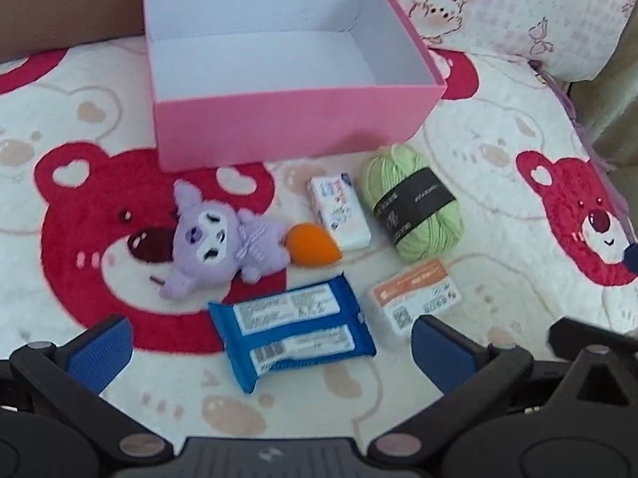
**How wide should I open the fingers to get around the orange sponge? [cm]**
roughly 4.1 centimeters

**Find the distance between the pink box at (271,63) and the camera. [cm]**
roughly 51.7 centimeters

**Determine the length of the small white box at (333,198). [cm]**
roughly 8.1 centimeters

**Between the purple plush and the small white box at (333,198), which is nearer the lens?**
the purple plush

